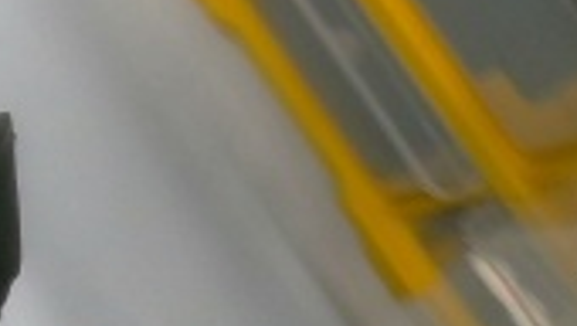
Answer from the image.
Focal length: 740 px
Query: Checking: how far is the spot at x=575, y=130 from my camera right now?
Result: 0.195 m
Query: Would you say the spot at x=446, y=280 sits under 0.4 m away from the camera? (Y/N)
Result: Y
